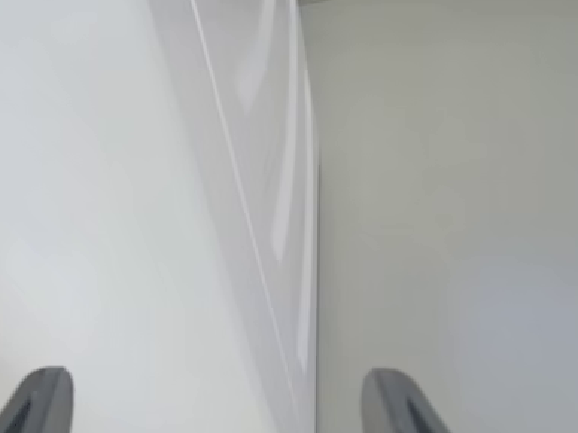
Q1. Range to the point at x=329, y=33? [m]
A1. 0.881 meters

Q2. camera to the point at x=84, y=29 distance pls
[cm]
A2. 19.4 centimeters

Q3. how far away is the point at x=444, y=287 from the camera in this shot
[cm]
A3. 56.4 centimeters

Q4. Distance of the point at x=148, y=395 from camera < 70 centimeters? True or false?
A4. true

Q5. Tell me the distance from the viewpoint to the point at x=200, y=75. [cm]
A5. 23.6 centimeters

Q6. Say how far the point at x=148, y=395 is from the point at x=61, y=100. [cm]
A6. 14.8 centimeters

